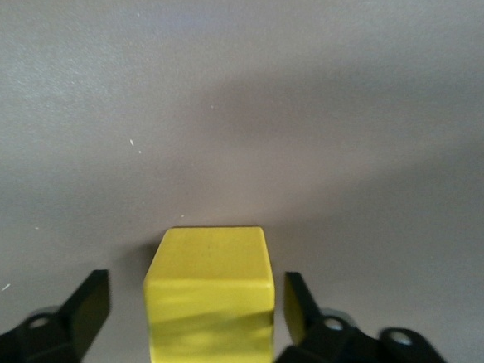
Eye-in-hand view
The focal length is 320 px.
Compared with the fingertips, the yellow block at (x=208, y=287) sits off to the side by 0.6 cm right.
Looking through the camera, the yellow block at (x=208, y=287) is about 12.3 cm away.
